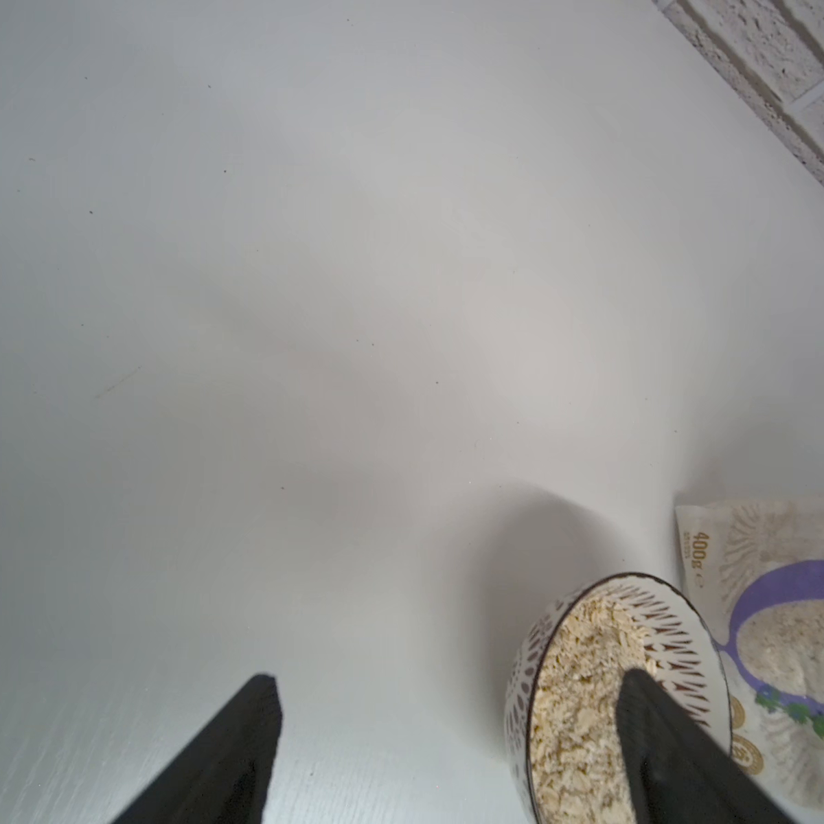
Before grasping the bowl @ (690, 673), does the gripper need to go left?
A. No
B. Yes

A. No

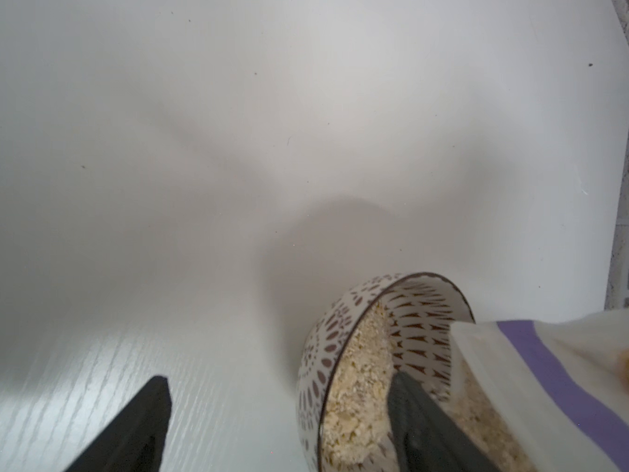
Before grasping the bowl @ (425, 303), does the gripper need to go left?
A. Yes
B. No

B. No

